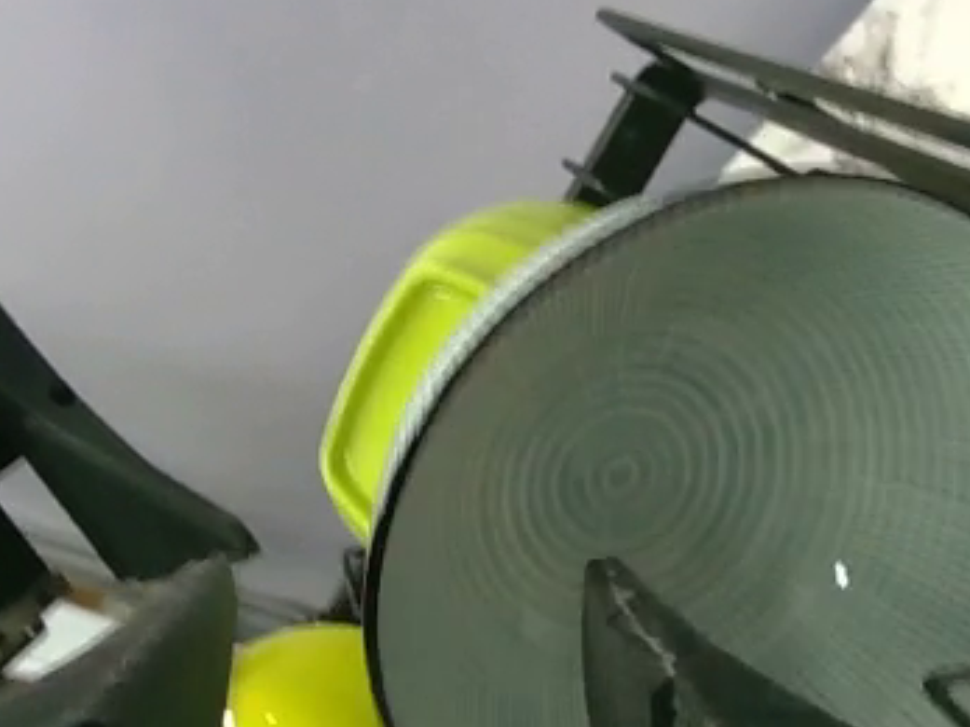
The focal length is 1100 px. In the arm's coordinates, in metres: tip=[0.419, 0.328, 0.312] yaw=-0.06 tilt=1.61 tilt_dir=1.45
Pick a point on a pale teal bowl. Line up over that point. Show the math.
Pale teal bowl: pixel (758, 510)
Spot straight below the gripper: (415, 576)
Gap right in the image ≈ 0.019 m
Gap up in the image ≈ 0.023 m
Image right, in the arm's axes = (cos(yaw), sin(yaw)) = (cos(-0.06), sin(-0.06)) = (0.998, -0.060)
Image up, in the arm's axes = (-sin(yaw), cos(yaw)) = (0.060, 0.998)
Move = gap right × image right + gap up × image up = 0.019 × (0.998, -0.060) + 0.023 × (0.060, 0.998) = (0.020, 0.022) m
New position = tip + move = (0.419, 0.328) + (0.020, 0.022) = (0.439, 0.350) m
Distance to move = √(0.020² + 0.022²) = 0.030 m
Already lined up (within 0.02 m)? 0.030 ≥ 0.02, so no
